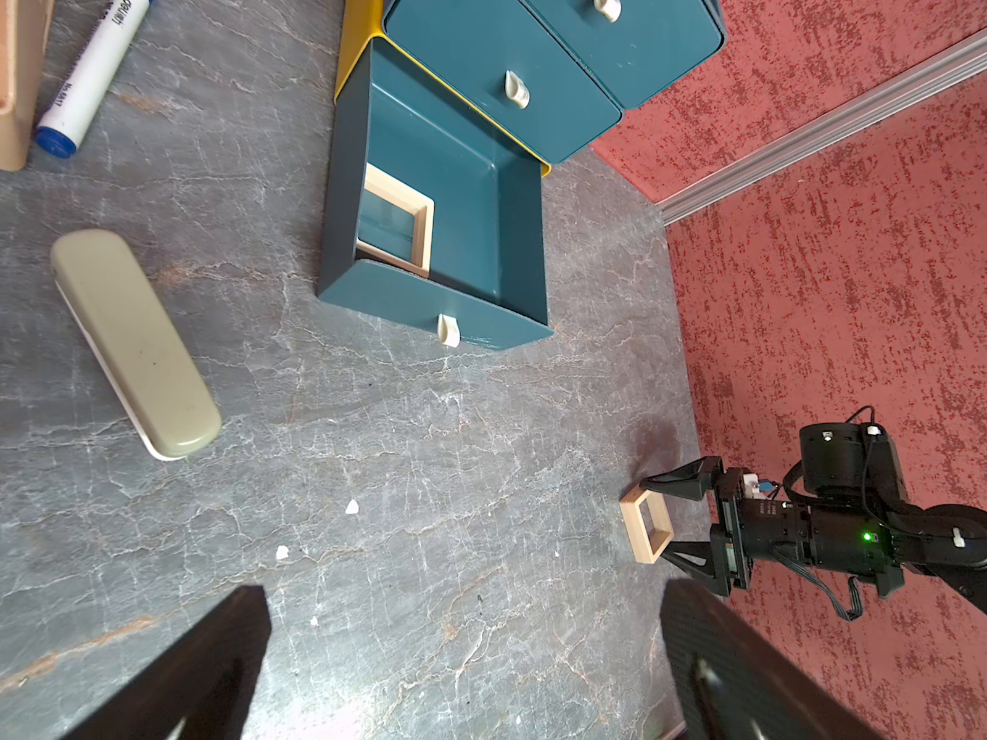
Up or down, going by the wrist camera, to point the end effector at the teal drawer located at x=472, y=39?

up

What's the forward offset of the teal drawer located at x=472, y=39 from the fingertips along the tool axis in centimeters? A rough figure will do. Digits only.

28

